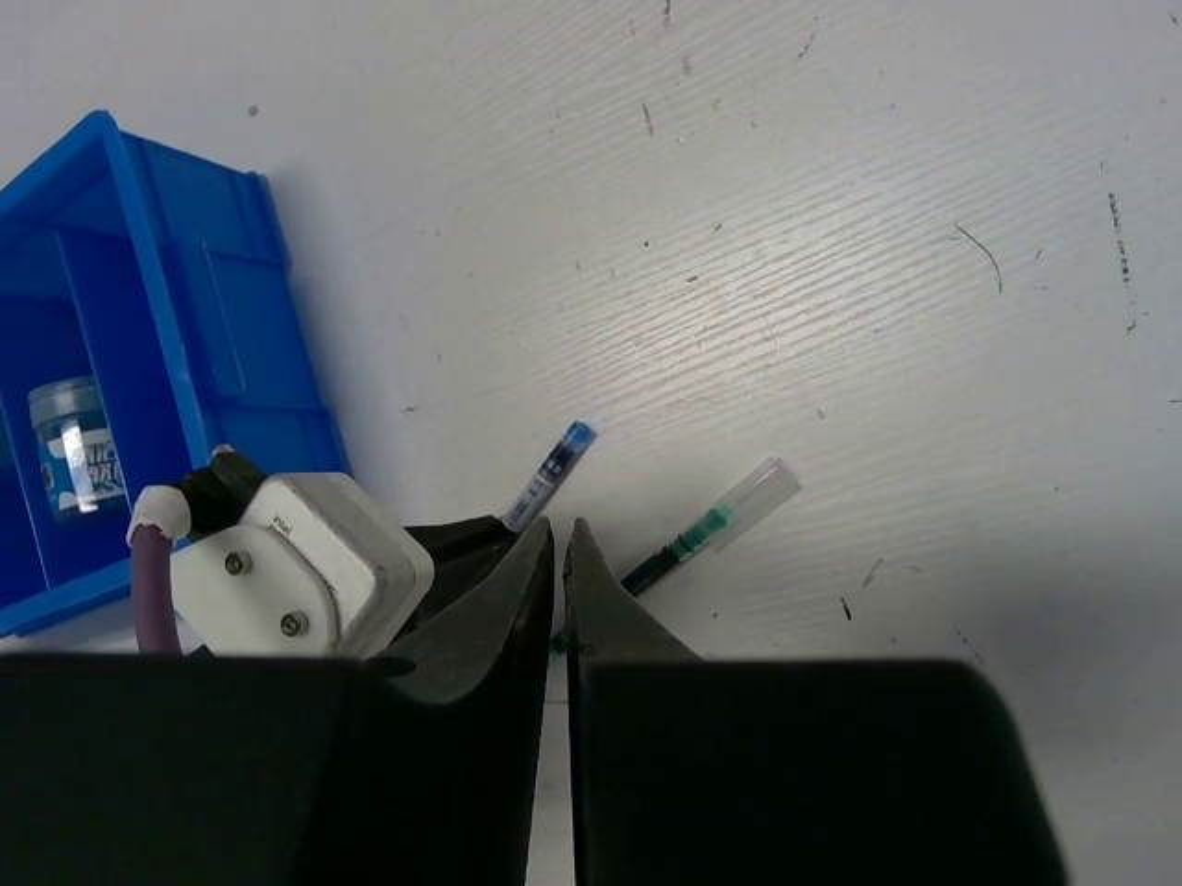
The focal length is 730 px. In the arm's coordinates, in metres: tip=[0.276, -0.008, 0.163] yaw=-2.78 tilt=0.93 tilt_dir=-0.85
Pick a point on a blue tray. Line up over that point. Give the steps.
Blue tray: pixel (144, 253)
Where the gripper would land: (740, 483)
Gap right in the image ~ -0.234 m
Gap up in the image ~ 0.094 m
Image right, in the arm's axes = (cos(yaw), sin(yaw)) = (cos(-2.78), sin(-2.78)) = (-0.935, -0.354)
Image up, in the arm's axes = (-sin(yaw), cos(yaw)) = (0.354, -0.935)
Move = gap right * image right + gap up * image up = -0.234 * (-0.935, -0.354) + 0.094 * (0.354, -0.935) = (0.252, -0.005) m
Target = tip + move = (0.276, -0.008) + (0.252, -0.005) = (0.528, -0.013) m
Distance to move = sqrt(0.252**2 + (-0.005)**2) = 0.252 m
Already lined up (within 0.02 m)? 0.252 >= 0.02, so no
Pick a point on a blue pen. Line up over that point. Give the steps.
Blue pen: pixel (577, 442)
Where the gripper would land: (740, 483)
Gap right in the image ~ -0.071 m
Gap up in the image ~ 0.015 m
Image right, in the arm's axes = (cos(yaw), sin(yaw)) = (cos(-2.78), sin(-2.78)) = (-0.935, -0.354)
Image up, in the arm's axes = (-sin(yaw), cos(yaw)) = (0.354, -0.935)
Move = gap right * image right + gap up * image up = -0.071 * (-0.935, -0.354) + 0.015 * (0.354, -0.935) = (0.072, 0.011) m
Target = tip + move = (0.276, -0.008) + (0.072, 0.011) = (0.348, 0.003) m
Distance to move = sqrt(0.072**2 + 0.011**2) = 0.073 m
Already lined up (within 0.02 m)? 0.073 >= 0.02, so no
